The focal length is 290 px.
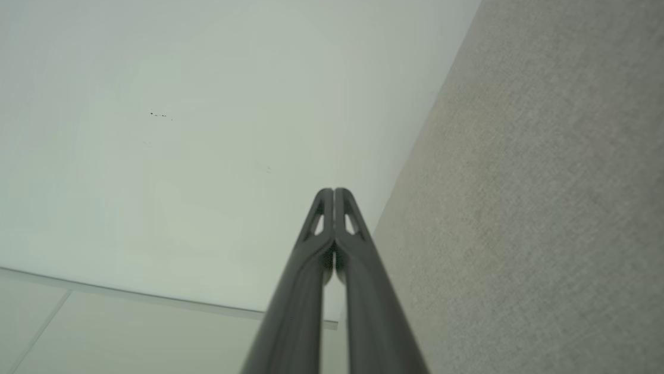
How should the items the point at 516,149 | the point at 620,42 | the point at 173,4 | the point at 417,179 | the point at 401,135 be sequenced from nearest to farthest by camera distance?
the point at 620,42
the point at 516,149
the point at 417,179
the point at 173,4
the point at 401,135

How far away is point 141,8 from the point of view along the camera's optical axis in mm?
477

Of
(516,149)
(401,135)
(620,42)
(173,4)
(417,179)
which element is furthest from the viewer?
(401,135)

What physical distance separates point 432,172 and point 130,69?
56.9cm

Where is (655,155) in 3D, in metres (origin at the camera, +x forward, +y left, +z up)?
(0.124, -0.145, 0.014)

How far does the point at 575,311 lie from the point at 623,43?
0.142 m

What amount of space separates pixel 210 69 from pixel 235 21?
102 millimetres

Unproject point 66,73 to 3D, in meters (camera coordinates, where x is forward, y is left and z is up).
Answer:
(0.527, 0.503, 0.215)

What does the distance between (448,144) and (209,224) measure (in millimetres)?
625

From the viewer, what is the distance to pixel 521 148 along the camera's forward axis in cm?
20.4

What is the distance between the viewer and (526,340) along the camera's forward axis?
175 millimetres

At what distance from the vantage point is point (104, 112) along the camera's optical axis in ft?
1.886

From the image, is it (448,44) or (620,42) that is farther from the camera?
(448,44)

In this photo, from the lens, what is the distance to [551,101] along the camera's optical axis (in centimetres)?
18.5

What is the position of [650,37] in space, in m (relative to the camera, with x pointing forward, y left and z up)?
(0.131, -0.155, 0.073)

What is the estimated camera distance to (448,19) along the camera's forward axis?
0.491m

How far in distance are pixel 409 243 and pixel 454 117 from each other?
16.2cm

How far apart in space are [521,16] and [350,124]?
395 mm

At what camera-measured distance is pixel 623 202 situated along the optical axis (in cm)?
13.4

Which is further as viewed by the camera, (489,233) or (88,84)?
(88,84)

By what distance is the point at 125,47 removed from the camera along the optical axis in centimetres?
51.0

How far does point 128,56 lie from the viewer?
1.701 ft
